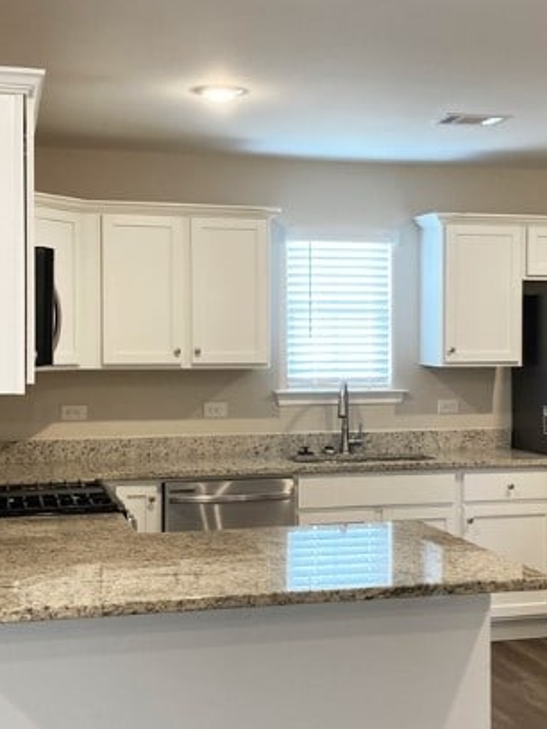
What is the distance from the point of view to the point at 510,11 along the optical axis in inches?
131

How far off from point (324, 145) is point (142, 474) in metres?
1.86

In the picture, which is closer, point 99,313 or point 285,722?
point 285,722

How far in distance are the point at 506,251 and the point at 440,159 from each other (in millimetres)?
615

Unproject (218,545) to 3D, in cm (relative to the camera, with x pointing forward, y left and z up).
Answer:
(313, 15, -51)

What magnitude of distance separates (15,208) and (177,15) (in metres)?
0.93

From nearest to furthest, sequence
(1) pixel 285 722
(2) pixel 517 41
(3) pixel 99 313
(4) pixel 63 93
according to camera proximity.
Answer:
(1) pixel 285 722
(2) pixel 517 41
(4) pixel 63 93
(3) pixel 99 313

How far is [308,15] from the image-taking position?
3.38 meters

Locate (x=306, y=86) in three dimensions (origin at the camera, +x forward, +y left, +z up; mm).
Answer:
(4292, -128, 1068)

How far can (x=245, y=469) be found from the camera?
5470 mm

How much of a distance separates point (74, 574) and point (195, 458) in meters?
3.15

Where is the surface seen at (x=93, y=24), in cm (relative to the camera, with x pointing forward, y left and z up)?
(350, 56, 106)

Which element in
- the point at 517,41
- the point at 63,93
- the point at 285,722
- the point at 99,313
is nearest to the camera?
the point at 285,722

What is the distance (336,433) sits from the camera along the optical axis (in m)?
6.16

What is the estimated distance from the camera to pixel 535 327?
6097 mm

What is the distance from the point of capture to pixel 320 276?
20.3 feet

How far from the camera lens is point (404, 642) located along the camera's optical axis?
9.87ft

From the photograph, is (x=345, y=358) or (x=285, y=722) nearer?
(x=285, y=722)

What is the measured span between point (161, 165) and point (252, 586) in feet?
12.0

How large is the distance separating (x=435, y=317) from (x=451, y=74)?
2157mm

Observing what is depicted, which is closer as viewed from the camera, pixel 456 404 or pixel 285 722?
pixel 285 722

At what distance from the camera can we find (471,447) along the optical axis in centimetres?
633

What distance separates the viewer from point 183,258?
5.63 m
